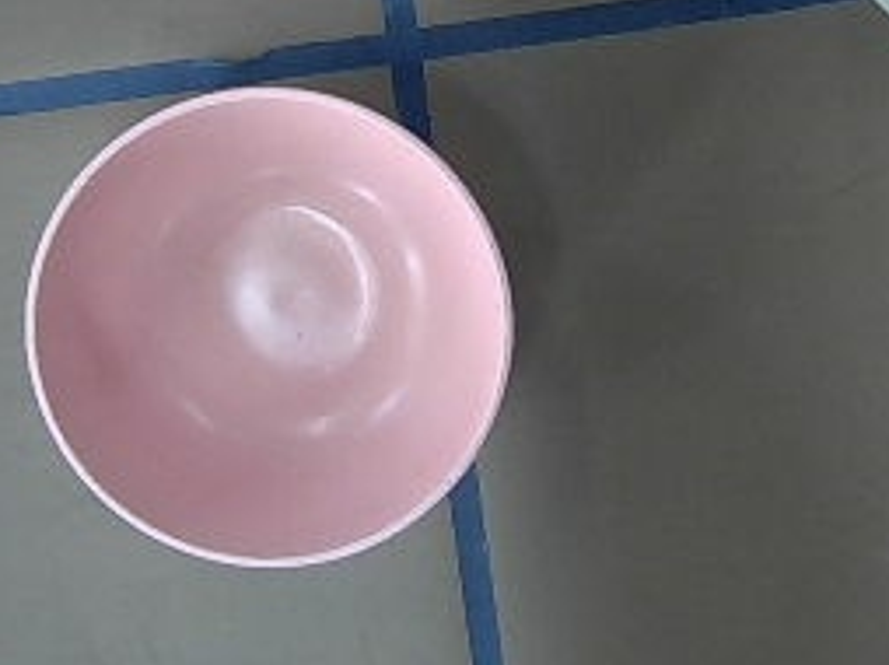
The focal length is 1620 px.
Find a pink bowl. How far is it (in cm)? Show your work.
Pixel: (267, 320)
Endpoints: (26, 327), (509, 327)
Span in the image = 509 - 26 = 483 px
True span: about 13.4 cm
Depth = focal length * true span / span in the image = 1620 * 13.4 / 483 = 44.9 cm
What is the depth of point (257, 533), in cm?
45.8
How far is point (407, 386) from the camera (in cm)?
48.6
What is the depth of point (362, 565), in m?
0.51
